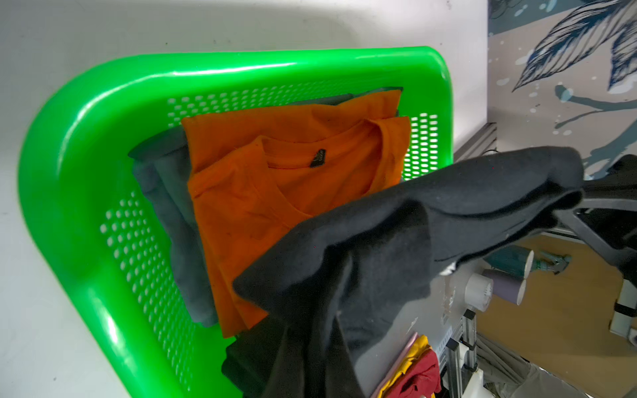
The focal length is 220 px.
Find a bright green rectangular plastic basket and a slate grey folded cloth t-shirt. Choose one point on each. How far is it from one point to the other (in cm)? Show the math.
Bright green rectangular plastic basket: pixel (69, 165), depth ≈ 9.7 cm
Slate grey folded cloth t-shirt: pixel (178, 241), depth ≈ 18.5 cm
Difference across the image ≈ 4.9 cm
Depth difference = 18.5 − 9.7 = 8.8 cm
Total distance = √(difference across the image² + depth difference²) = √(4.9² + 8.8²) = 10.1 cm
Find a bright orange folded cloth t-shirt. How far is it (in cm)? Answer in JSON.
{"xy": [276, 192], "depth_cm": 18.6}
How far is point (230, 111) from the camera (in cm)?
17.1
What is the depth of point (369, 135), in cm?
25.4
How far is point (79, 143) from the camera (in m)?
0.098
